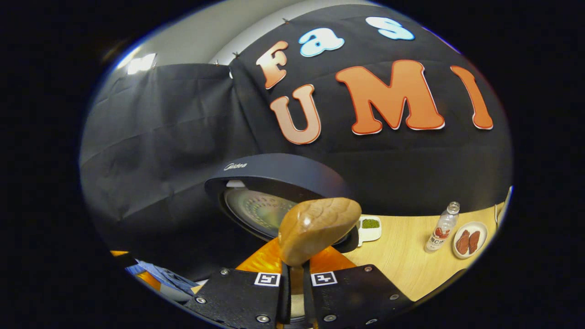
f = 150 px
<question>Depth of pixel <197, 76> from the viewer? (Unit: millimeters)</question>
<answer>670 mm</answer>
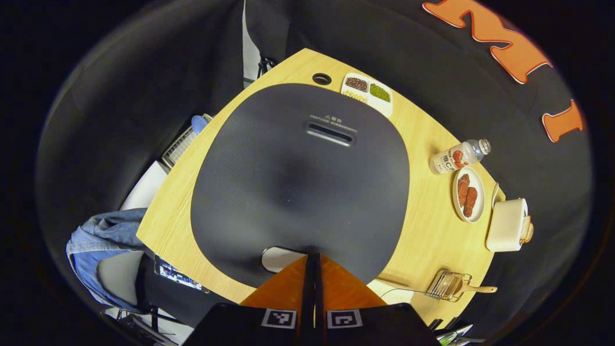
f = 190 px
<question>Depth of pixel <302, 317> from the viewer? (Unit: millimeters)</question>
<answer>59 mm</answer>
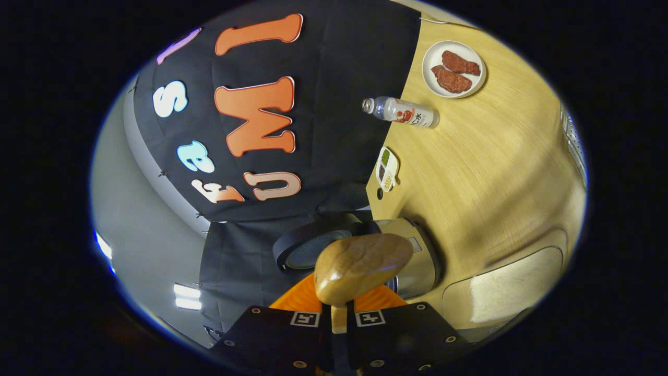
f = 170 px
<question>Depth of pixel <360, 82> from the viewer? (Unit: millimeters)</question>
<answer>462 mm</answer>
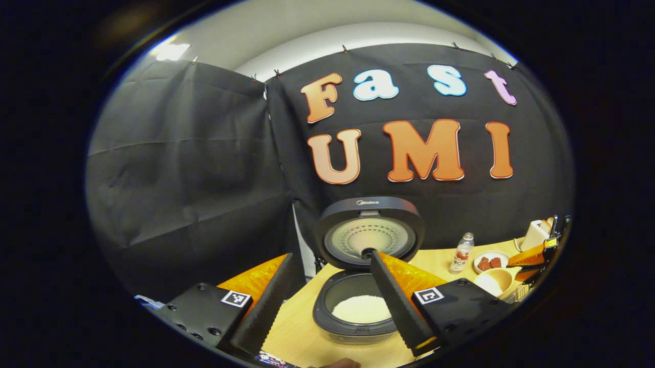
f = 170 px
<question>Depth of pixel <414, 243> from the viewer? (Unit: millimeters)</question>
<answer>291 mm</answer>
